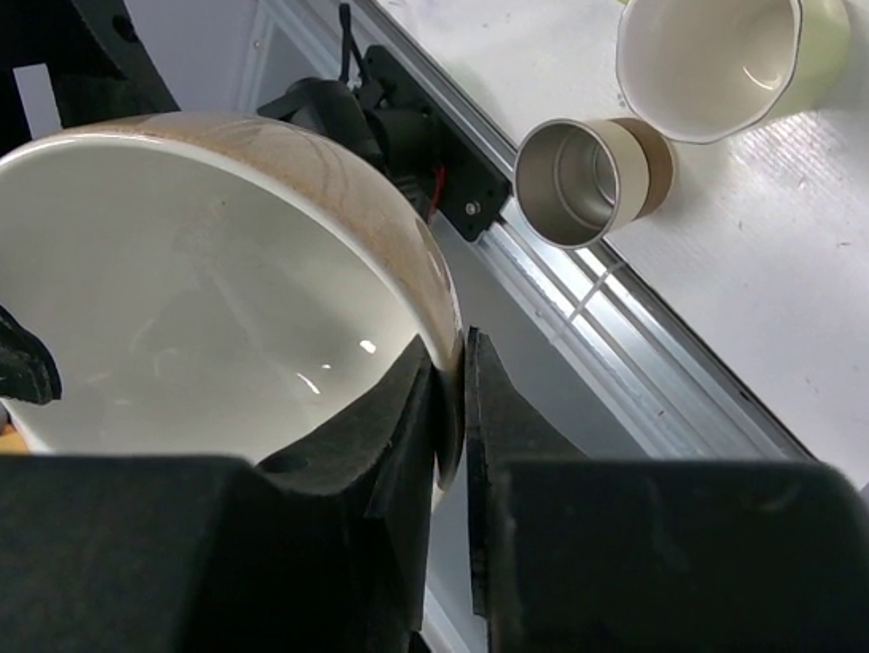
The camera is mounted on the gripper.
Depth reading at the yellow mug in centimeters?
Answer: 34.4 cm
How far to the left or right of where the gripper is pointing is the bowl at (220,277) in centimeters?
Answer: left by 6.6 cm
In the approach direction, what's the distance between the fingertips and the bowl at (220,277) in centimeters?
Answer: 2.8 cm
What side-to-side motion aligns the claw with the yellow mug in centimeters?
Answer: right by 14.7 cm
